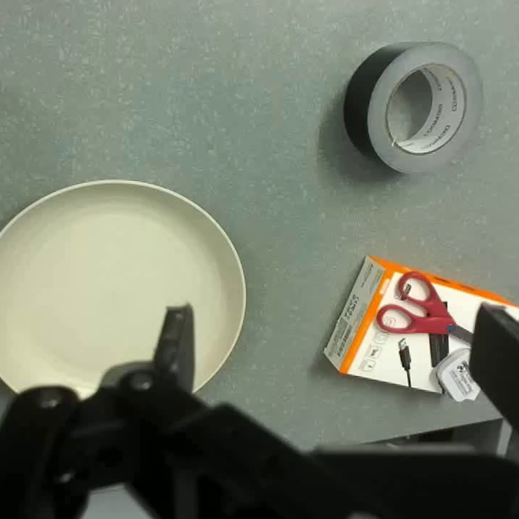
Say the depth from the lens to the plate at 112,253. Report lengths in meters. 0.512 m.
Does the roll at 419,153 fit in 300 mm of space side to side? Yes.
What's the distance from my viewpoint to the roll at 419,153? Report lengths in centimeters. 49.8 cm.
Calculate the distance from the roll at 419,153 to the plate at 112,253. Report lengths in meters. 0.307 m.
